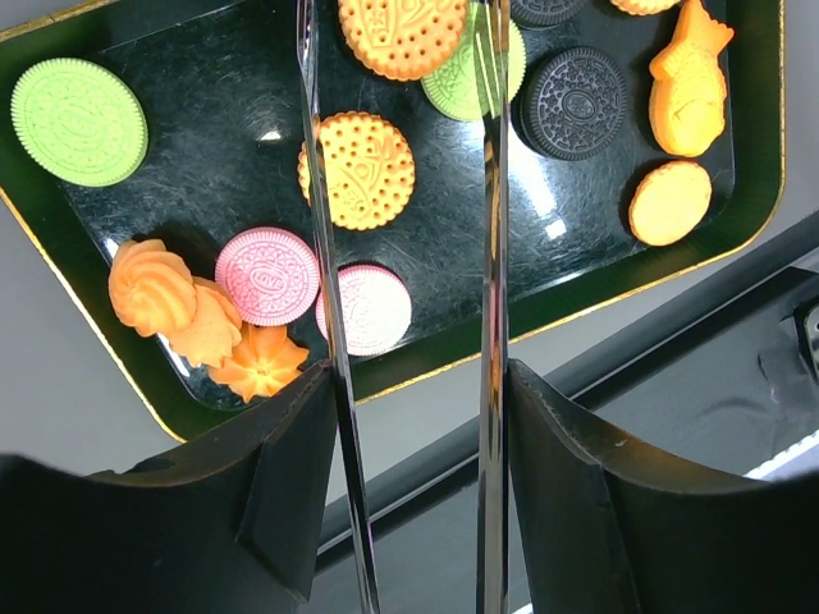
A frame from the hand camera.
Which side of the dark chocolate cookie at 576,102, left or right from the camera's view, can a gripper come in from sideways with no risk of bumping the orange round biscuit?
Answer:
right
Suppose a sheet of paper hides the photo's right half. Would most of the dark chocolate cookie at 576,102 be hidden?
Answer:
yes
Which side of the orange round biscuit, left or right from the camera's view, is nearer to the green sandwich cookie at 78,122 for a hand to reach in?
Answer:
left
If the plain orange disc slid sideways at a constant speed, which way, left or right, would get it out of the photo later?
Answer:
left
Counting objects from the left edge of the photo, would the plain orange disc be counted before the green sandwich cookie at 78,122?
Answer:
no
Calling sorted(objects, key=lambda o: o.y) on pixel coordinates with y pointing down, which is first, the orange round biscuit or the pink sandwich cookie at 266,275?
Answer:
the orange round biscuit
